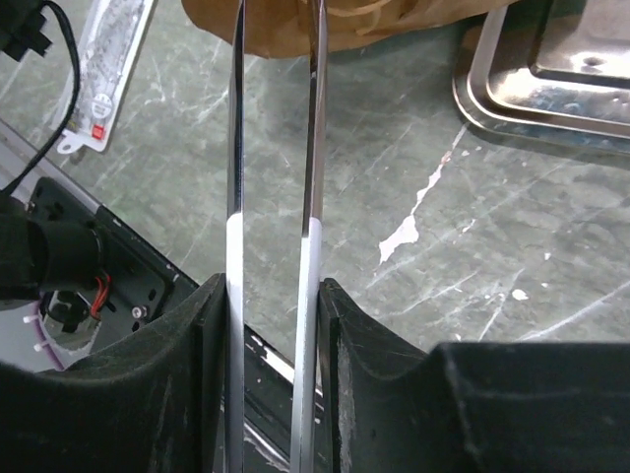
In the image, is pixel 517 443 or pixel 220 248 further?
pixel 220 248

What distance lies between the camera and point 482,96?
0.918 ft

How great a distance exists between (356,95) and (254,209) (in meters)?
0.117

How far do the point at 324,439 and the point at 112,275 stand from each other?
0.234m

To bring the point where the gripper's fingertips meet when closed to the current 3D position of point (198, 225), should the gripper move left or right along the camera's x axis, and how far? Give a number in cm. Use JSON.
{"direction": "left", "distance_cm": 8.6}

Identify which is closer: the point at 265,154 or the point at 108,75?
the point at 265,154

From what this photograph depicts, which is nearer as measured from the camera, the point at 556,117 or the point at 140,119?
the point at 556,117

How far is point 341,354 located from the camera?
0.091 metres

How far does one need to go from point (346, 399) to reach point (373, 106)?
10.27 inches

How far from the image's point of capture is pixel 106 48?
15.64 inches

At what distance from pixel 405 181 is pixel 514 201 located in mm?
70

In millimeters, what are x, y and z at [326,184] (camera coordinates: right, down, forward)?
(8, -38, 319)

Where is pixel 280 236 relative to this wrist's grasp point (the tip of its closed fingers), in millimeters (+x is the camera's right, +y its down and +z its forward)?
(-14, -18, 184)

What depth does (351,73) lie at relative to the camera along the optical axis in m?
0.314

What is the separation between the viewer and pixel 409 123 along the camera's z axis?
0.980ft

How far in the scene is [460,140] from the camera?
0.939 ft

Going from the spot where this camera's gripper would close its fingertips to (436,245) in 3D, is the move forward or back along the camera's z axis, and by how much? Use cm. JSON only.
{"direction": "forward", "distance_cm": 14.2}

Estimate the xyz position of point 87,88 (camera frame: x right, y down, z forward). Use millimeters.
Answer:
(-224, -146, 405)

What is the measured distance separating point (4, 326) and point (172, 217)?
25.5 centimetres

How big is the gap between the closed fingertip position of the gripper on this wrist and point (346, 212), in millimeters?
172

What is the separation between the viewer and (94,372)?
6.8 centimetres

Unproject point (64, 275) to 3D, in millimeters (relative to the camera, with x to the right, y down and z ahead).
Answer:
(-210, 33, 346)

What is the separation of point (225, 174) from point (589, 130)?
0.254 meters

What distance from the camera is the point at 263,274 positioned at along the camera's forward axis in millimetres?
337

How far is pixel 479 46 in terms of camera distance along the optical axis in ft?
0.908

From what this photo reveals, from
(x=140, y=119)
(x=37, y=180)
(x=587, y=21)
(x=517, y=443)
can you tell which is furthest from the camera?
(x=37, y=180)

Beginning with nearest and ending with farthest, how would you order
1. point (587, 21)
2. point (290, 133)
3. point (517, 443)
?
point (517, 443) → point (587, 21) → point (290, 133)
